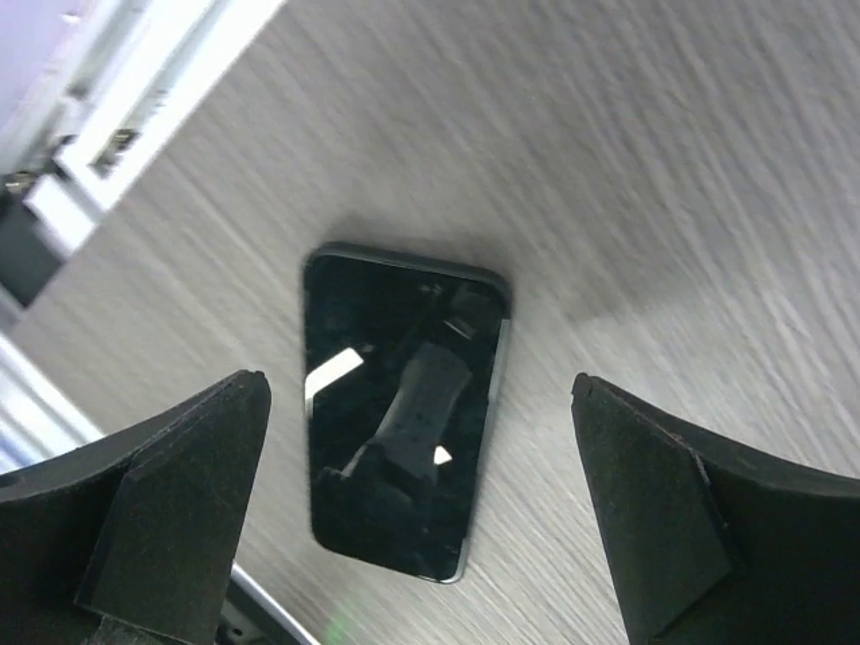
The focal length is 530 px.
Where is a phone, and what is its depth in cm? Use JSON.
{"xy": [405, 329], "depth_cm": 18.0}
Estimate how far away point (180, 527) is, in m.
0.097
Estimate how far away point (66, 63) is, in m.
0.178
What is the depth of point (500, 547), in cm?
21.9
